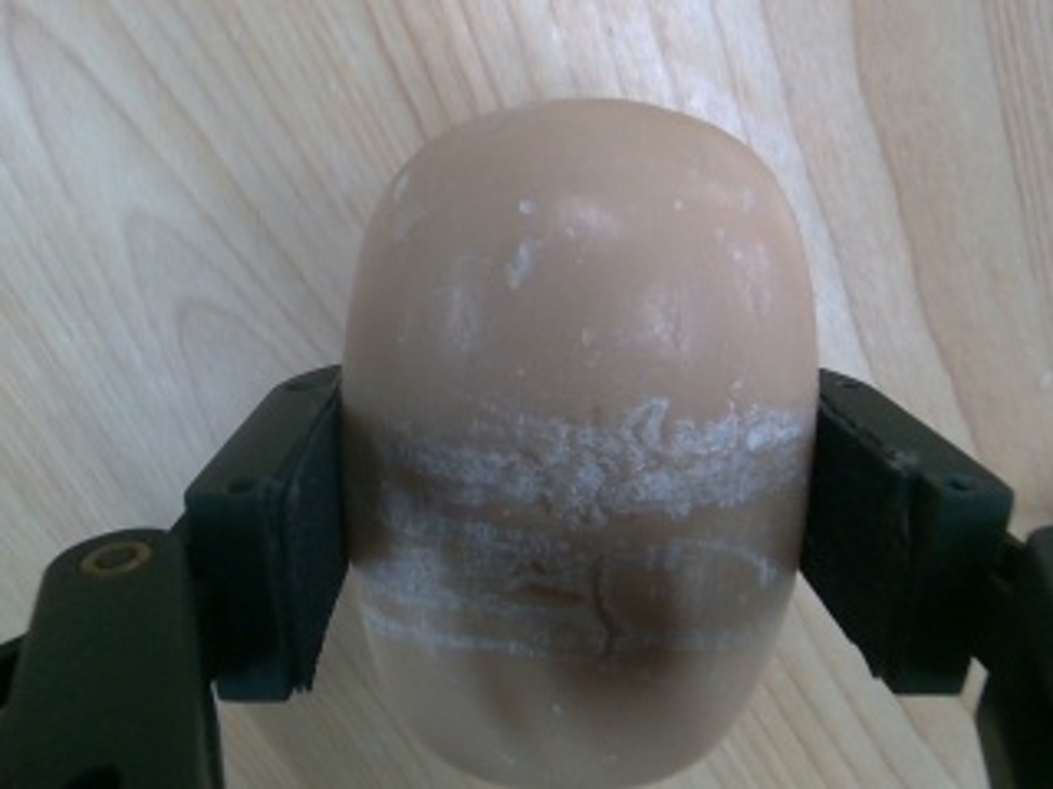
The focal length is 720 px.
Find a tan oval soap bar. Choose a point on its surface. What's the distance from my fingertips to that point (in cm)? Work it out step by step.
Where the fingertips would meet: pixel (581, 435), depth ≈ 11.2 cm
Tan oval soap bar: pixel (580, 412), depth ≈ 7.1 cm
Ahead = object depth - fingertip depth = 7.1 - 11.2 = -4.1 cm
Right of the fingertips ≈ -0.3 cm
Down from the fingertips ≈ -0.5 cm
Distance = sqrt(ahead^2 + right^2 + down^2) = sqrt((-4.1)^2 + (-0.3)^2 + (-0.5)^2) = 4.1 cm
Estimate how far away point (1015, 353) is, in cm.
12.7
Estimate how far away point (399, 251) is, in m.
0.075
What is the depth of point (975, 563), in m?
0.071
